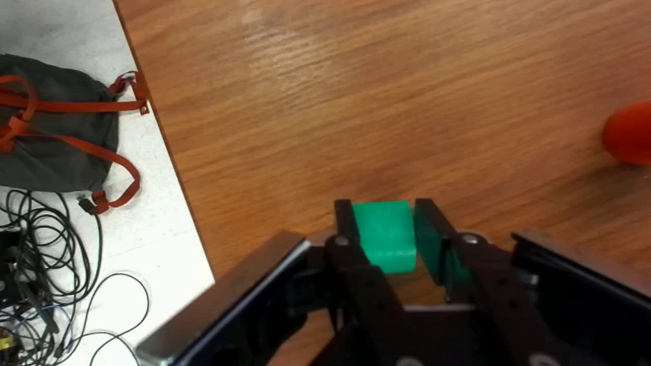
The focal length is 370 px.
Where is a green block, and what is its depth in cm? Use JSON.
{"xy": [383, 217], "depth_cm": 16.8}
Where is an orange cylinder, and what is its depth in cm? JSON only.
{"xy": [627, 128], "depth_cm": 16.5}
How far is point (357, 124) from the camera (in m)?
0.192
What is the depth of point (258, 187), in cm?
19.9
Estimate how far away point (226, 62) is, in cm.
19.6
